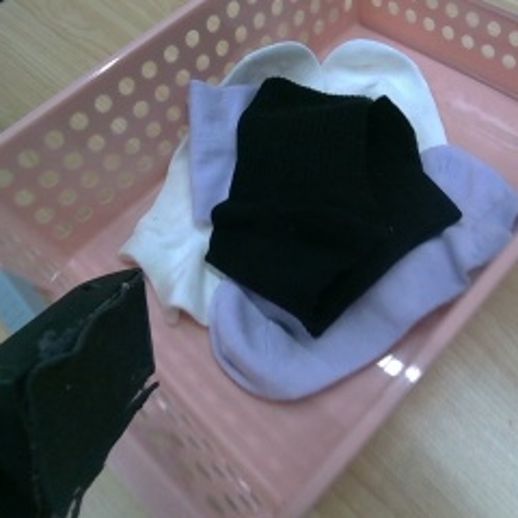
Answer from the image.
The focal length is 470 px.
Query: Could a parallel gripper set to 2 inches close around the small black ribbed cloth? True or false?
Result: False
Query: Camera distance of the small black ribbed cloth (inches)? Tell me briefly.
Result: 9.2 inches from the camera.
